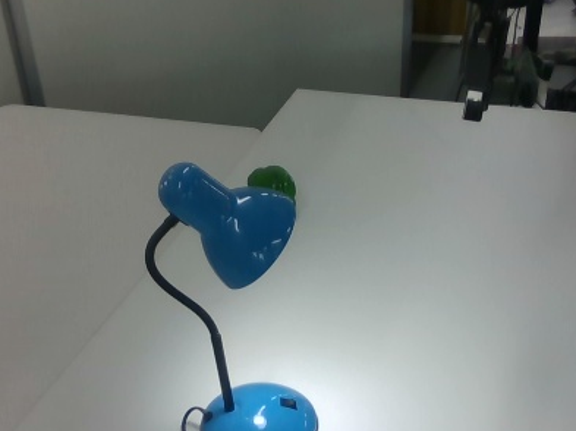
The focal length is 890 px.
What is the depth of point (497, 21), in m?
0.953
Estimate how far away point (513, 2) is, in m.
0.943
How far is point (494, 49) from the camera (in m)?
0.981
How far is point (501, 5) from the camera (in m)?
0.944
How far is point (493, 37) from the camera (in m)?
0.961
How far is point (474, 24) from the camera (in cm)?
98.1
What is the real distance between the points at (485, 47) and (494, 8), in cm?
4.5
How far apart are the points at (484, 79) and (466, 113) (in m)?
0.055
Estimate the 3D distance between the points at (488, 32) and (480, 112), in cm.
9.6
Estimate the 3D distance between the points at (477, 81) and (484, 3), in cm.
8.0
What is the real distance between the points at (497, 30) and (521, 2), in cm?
3.6
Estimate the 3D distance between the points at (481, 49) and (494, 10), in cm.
4.4
